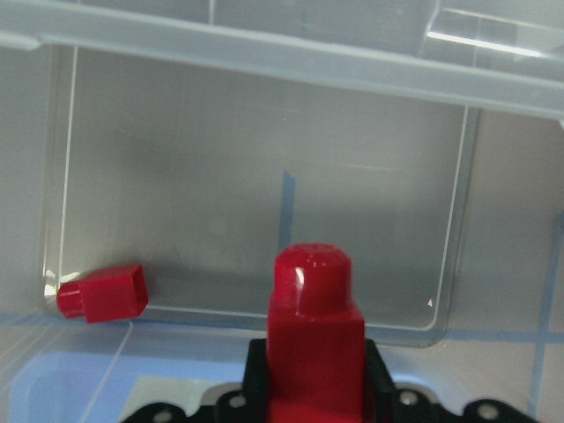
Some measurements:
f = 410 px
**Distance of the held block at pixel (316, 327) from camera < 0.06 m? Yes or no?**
no

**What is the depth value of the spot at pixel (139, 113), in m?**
0.305 m

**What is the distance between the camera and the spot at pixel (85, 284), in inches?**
11.0 in

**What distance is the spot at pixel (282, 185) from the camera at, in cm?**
32.0 cm

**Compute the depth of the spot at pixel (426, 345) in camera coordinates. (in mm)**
346 mm

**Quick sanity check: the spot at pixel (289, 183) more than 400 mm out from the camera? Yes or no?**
no

